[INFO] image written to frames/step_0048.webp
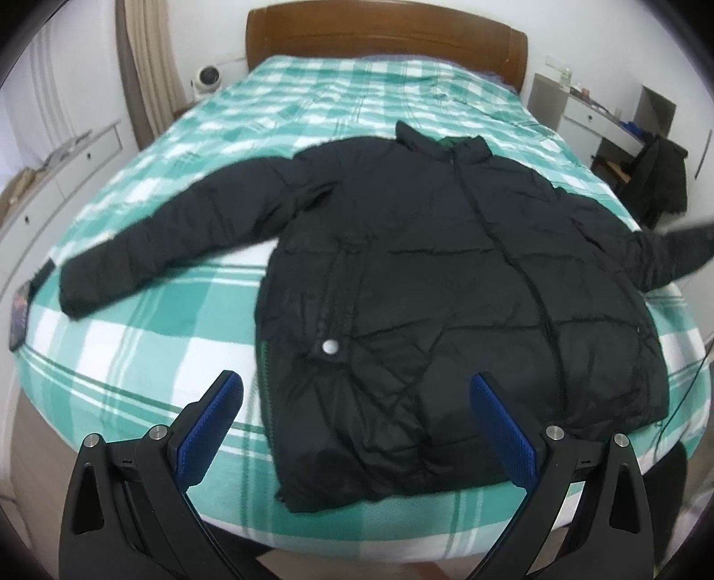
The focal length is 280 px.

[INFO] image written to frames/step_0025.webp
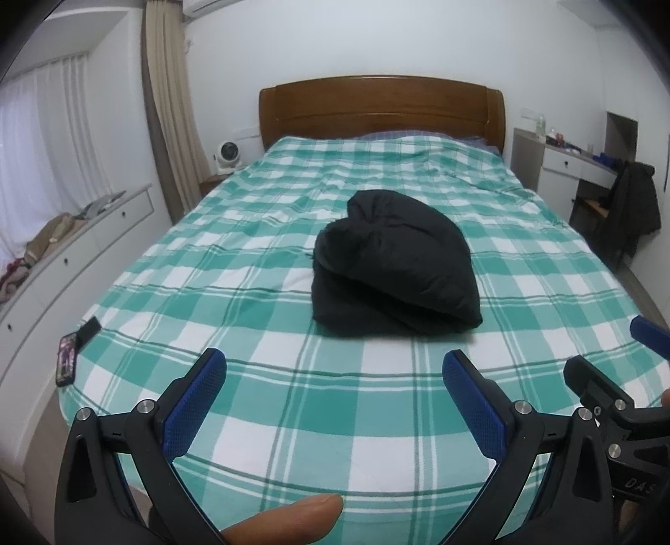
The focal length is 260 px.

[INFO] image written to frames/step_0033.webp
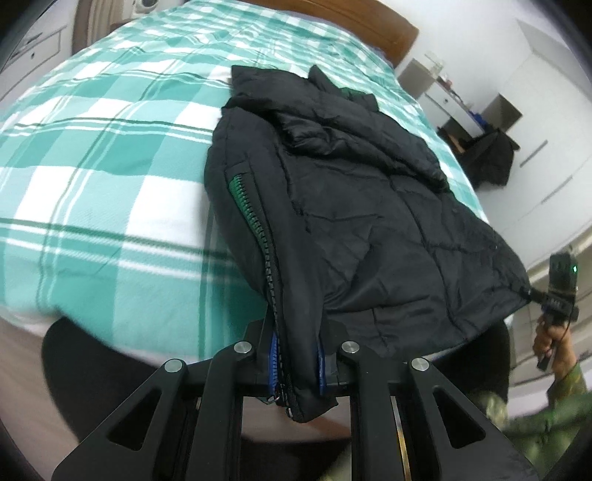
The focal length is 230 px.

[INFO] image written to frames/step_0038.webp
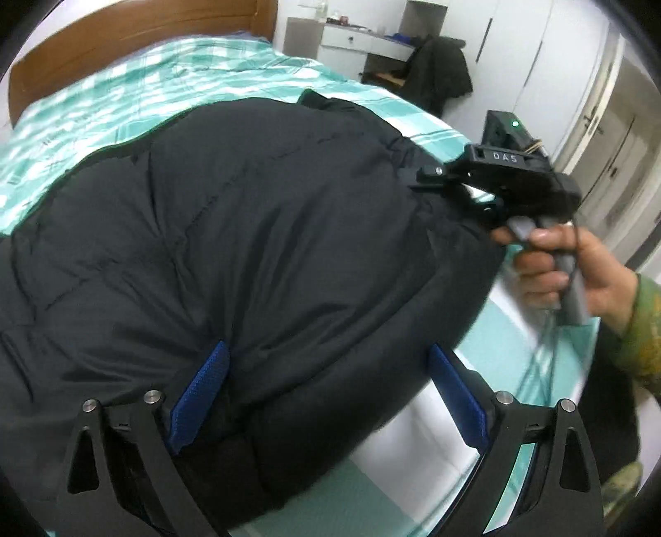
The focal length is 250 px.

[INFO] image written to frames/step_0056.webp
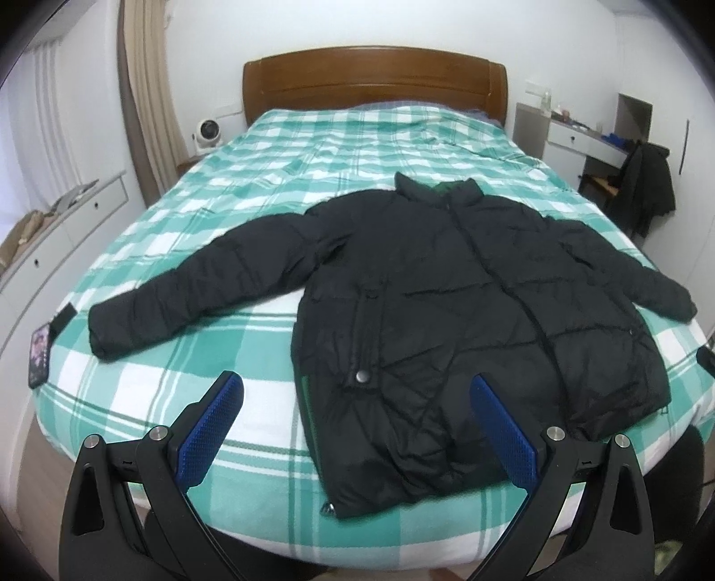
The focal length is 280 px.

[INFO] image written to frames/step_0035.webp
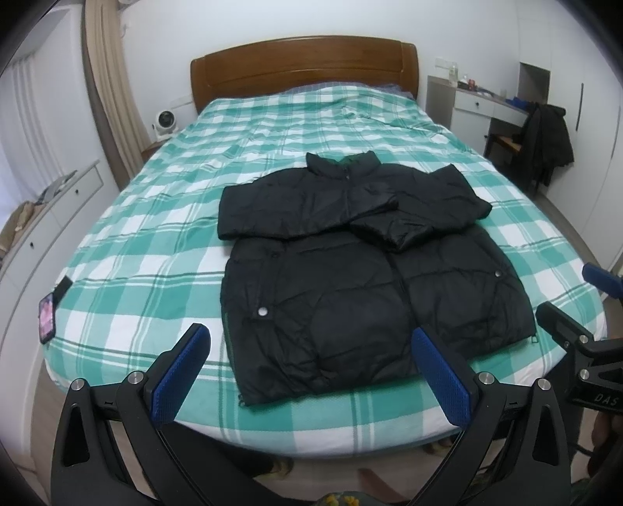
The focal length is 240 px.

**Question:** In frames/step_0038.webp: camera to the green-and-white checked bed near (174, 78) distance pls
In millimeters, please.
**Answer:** 651 millimetres

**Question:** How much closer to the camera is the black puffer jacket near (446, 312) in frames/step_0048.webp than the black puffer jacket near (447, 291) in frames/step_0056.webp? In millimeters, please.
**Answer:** 107 millimetres

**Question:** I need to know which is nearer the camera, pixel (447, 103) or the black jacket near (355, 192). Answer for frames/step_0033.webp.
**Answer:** the black jacket near (355, 192)

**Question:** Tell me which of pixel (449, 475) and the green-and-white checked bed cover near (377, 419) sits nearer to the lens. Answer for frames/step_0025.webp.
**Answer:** pixel (449, 475)

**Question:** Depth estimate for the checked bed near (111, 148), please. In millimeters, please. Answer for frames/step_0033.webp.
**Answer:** 195 millimetres

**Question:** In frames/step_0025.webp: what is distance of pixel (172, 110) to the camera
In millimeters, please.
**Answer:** 1504 millimetres

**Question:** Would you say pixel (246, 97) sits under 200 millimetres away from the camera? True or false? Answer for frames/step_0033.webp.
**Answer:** false

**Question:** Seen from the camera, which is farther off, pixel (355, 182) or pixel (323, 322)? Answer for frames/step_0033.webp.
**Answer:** pixel (355, 182)

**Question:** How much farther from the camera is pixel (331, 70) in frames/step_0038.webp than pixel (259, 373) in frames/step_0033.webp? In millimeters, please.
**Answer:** 643 millimetres

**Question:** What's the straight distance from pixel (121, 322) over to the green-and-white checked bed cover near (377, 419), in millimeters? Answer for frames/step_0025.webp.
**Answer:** 581 millimetres

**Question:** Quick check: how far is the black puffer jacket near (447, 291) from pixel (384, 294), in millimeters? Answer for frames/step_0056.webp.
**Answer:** 75 millimetres

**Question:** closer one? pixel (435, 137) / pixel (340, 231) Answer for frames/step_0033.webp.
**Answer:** pixel (340, 231)

